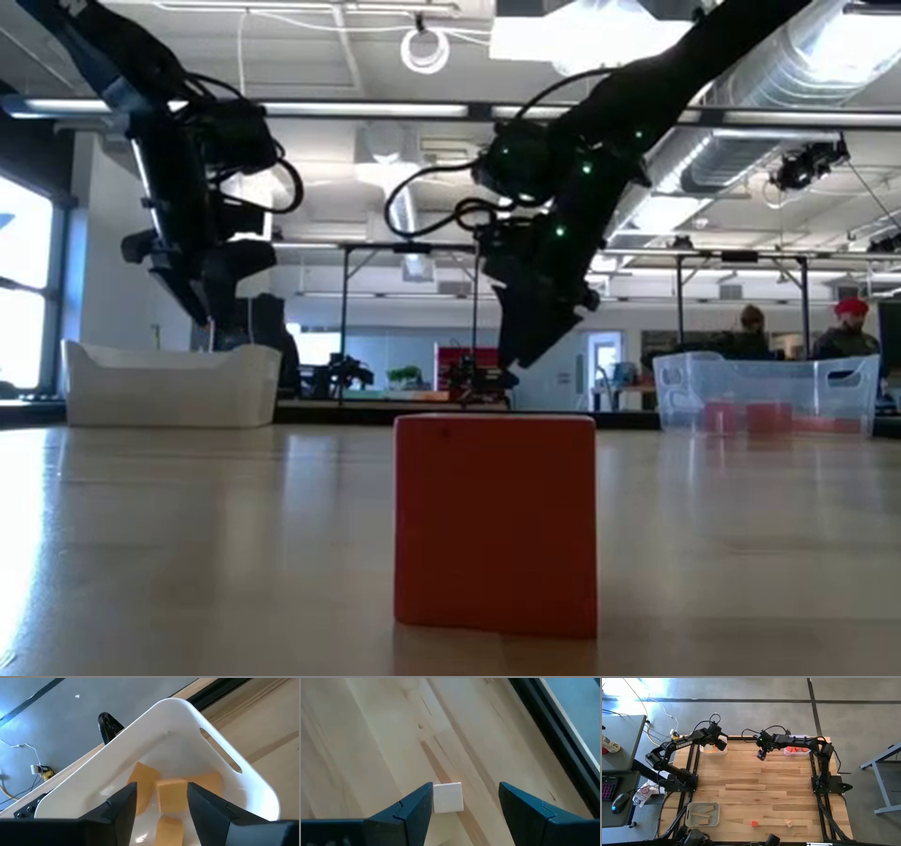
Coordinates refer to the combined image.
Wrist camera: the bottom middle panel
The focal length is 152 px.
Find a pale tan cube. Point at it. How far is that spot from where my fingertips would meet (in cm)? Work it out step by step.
Where the fingertips would meet: pixel (468, 787), depth ≈ 10.9 cm
Pale tan cube: pixel (448, 798), depth ≈ 17.2 cm
Ahead = object depth - fingertip depth = 17.2 - 10.9 = 6.3 cm
Right of the fingertips ≈ -1.6 cm
Down from the fingertips ≈ 2.2 cm
Distance = √(ahead² + right² + down²) = √(6.3² + (-1.6)² + 2.2²) = 6.9 cm
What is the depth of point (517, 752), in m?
0.185
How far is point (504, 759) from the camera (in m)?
0.183
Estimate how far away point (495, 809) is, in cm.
17.4
